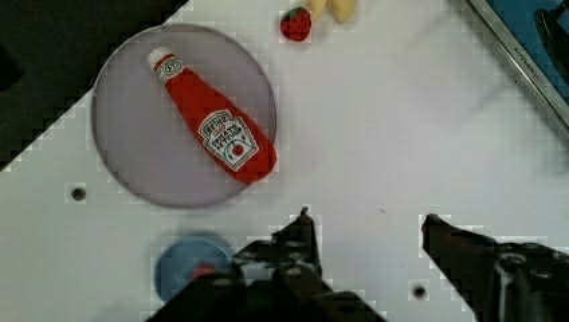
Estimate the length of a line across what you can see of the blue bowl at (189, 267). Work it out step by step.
Real size ~ 10.7 cm
Opposite edges: (154, 279), (227, 242)
Apparent size = sqrt((227 - 154)**2 + (279 - 242)**2) = 82 px
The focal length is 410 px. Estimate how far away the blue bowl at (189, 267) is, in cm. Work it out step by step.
Depth = focal length * real size / apparent size = 410 * 10.7 / 82 = 53.5 cm
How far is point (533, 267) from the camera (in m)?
0.115
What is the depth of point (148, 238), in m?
0.572
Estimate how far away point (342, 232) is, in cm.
57.3
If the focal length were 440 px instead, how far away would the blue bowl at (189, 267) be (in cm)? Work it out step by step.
Depth = focal length * real size / apparent size = 440 * 10.7 / 82 = 57.4 cm
